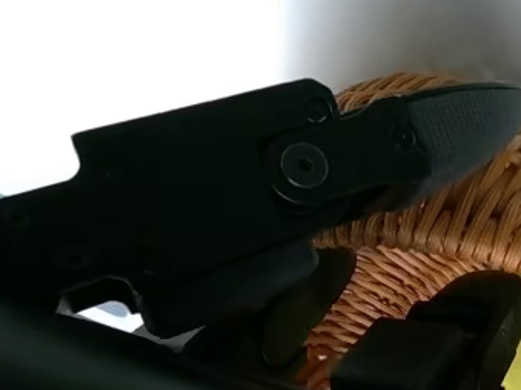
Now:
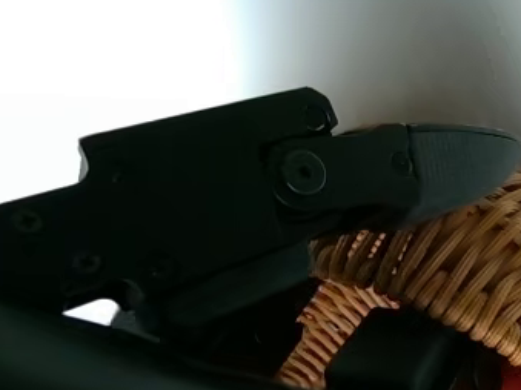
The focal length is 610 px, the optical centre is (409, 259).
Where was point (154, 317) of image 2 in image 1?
on the gripper
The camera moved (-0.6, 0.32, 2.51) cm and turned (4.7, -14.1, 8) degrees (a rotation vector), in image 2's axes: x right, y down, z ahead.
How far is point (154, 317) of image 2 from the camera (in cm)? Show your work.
In image 1: it moves with the camera, so can't triangulate
Depth by eye ≈ 8.1 cm
